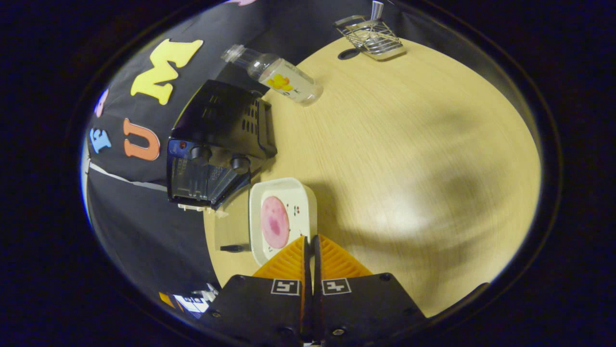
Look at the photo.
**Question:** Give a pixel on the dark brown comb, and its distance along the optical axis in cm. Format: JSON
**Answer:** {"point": null, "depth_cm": null}

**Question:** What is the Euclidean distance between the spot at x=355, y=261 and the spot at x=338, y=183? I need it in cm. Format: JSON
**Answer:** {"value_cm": 11.3}

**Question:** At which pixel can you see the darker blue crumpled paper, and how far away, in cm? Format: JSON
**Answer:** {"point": null, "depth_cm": null}

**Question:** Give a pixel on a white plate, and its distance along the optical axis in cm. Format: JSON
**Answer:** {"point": [281, 193], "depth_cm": 19.8}

